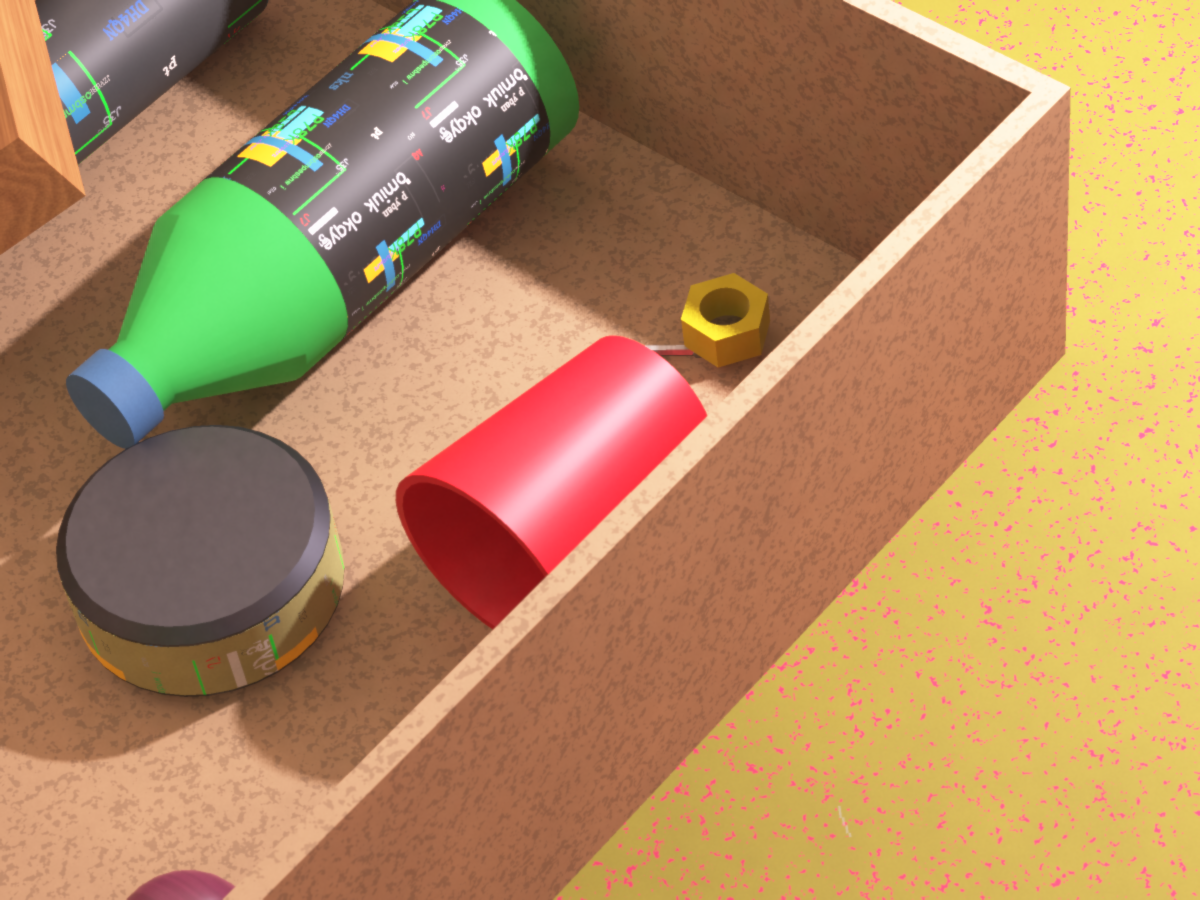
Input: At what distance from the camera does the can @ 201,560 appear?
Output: 95.7 cm
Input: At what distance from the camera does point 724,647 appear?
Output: 92.4 cm
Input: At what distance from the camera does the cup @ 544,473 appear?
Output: 92.6 cm
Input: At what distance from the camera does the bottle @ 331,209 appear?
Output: 100.2 cm
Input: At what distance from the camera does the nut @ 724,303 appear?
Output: 103.5 cm
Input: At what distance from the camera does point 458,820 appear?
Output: 84.4 cm
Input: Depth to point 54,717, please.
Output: 96.8 cm
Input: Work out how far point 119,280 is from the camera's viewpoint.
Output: 108.2 cm
